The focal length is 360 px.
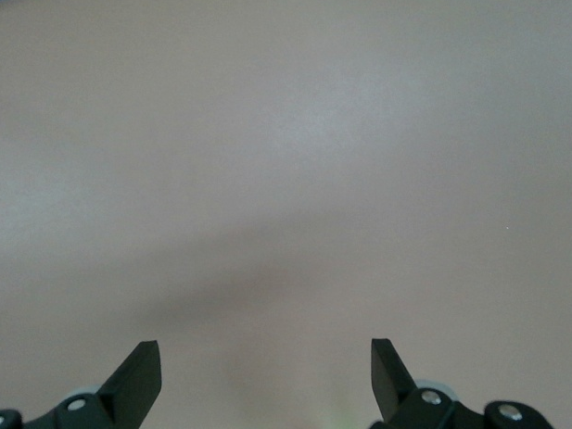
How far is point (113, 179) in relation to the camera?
0.65 metres

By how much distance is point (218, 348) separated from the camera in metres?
0.69

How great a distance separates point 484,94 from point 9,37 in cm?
82.3

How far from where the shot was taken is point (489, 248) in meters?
0.65

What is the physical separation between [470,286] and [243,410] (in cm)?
50.1

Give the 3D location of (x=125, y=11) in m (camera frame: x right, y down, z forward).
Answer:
(-0.273, -0.345, 0.607)

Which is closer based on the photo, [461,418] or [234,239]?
[461,418]

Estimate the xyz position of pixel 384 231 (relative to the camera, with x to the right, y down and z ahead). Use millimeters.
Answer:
(179, 30, 653)

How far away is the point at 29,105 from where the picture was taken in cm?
63.4

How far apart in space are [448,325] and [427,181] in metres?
0.28

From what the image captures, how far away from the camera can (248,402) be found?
2.319 ft

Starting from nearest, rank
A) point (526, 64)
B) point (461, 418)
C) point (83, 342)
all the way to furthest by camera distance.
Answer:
point (461, 418)
point (526, 64)
point (83, 342)

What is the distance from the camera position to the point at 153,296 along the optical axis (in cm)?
68.0

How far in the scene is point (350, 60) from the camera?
61.0 cm

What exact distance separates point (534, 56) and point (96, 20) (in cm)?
74.9

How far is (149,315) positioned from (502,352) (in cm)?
67.9

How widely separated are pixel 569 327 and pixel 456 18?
1.975ft

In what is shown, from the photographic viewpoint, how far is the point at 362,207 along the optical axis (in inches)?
25.59

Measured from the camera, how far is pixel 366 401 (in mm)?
697

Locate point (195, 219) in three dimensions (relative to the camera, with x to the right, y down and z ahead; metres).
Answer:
(-0.167, 0.008, 0.660)

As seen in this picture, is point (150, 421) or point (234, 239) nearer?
point (234, 239)

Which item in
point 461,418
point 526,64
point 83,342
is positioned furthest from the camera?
point 83,342

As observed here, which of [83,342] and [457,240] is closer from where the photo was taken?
[457,240]
